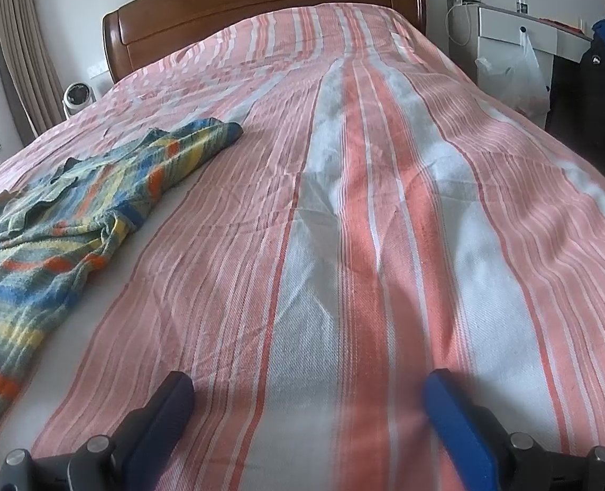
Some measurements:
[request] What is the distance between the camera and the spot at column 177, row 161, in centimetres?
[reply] It's roughly 24.1 centimetres from the lens.
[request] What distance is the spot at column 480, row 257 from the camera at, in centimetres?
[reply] About 12.8 centimetres.
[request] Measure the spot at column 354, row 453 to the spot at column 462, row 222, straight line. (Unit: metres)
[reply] Straight line: 0.117 metres.
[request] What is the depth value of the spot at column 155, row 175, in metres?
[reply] About 0.228 metres.
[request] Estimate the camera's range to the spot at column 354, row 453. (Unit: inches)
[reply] Close to 3.2 inches.
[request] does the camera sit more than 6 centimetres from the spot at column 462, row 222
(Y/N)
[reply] Y.
